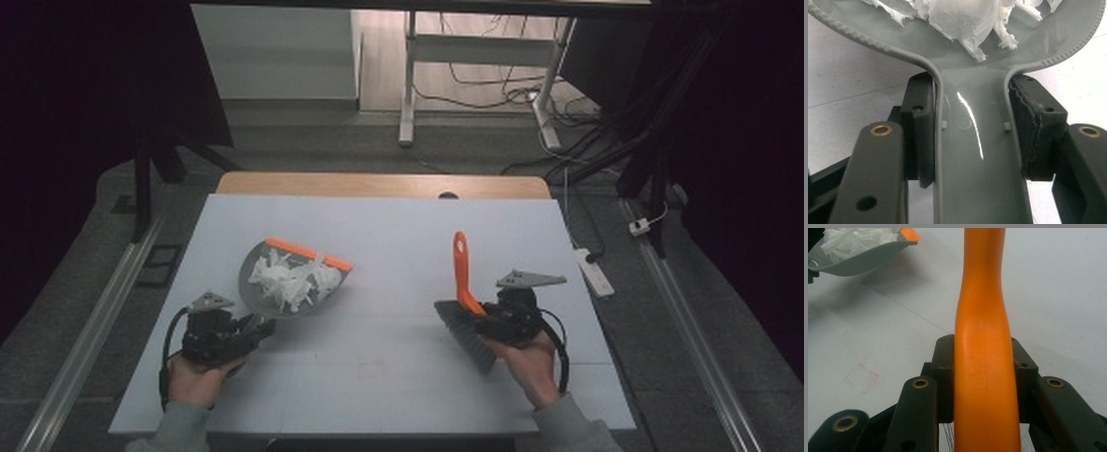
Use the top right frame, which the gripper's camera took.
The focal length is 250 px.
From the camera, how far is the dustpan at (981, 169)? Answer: 8.3 centimeters
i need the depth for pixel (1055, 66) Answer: 21.3 centimeters
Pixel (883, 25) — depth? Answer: 11.8 centimeters
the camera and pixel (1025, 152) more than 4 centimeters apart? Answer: yes
